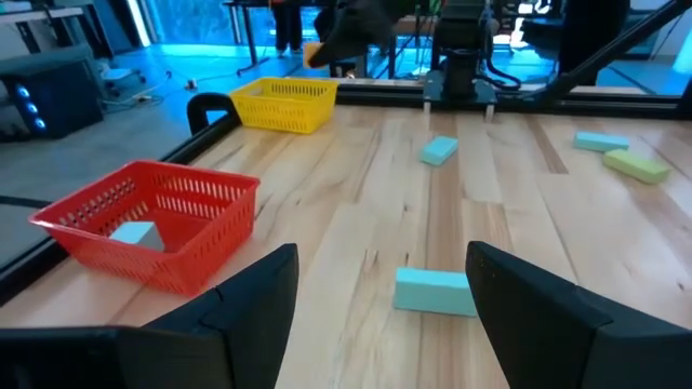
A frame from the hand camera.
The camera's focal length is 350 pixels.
approach-axis distance from the jaw tips to the lime green block seen at (647, 171)	29 cm
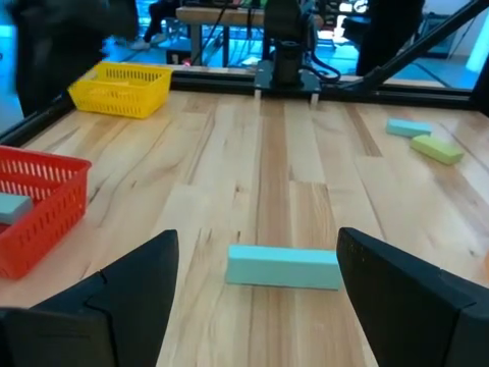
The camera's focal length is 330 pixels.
approach-axis distance from the jaw tips to the lime green bar seen at (429, 146)	35 cm
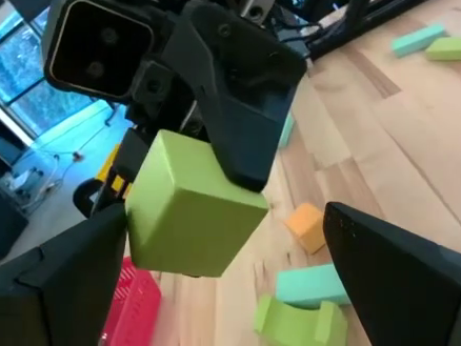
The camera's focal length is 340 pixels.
approach-axis distance from the jaw tips to the orange block seen at (306, 220)	18 cm
